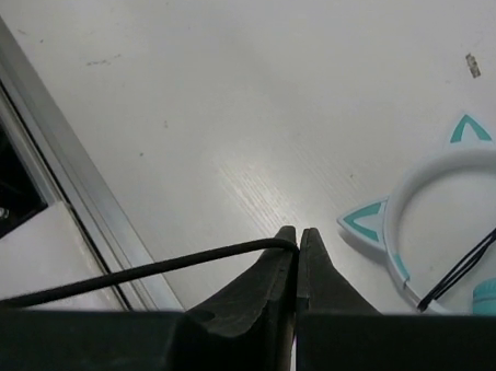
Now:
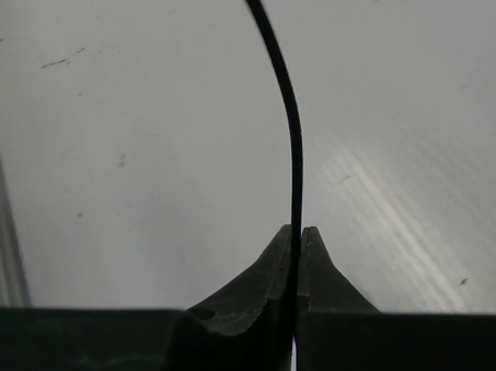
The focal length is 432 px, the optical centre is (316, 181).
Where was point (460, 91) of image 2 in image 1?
[350, 98]
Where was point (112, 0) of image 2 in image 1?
[135, 25]
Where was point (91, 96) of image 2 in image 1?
[133, 86]
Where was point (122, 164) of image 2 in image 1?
[165, 127]
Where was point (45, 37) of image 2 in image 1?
[83, 43]
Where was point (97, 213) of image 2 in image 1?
[154, 154]
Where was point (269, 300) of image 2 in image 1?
on the gripper
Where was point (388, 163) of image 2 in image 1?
[318, 129]
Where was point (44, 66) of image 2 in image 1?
[88, 63]
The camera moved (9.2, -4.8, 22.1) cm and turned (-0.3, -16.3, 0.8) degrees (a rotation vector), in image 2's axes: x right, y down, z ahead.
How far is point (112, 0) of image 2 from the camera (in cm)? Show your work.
Match in image 1: (135, 25)
Lens distortion: small
Corrected for the turn = (135, 25) rotated by (0.3, 16.3, -0.8) degrees = (265, 35)
Parallax in x = 265 - 112 = 153 px
Pixels from centre = 265 - 316 = -51 px
Depth = (focal length * move right - pixels from centre * move ahead) / parallax = (432 * 9.2 - (-51) * 22.1) / 153 = (3974.4 - (-1127.1)) / 153 = 5101.5 / 153 = 33.3 cm
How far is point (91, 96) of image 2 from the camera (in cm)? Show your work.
Match in image 1: (133, 86)
Lens distortion: small
Corrected for the turn = (133, 86) rotated by (0.3, 16.3, -0.8) degrees = (264, 92)
Parallax in x = 264 - 91 = 173 px
Pixels from centre = 264 - 316 = -52 px
Depth = (focal length * move right - pixels from centre * move ahead) / parallax = (432 * 9.2 - (-52) * 22.1) / 173 = (3974.4 - (-1149.2)) / 173 = 5123.6 / 173 = 29.6 cm
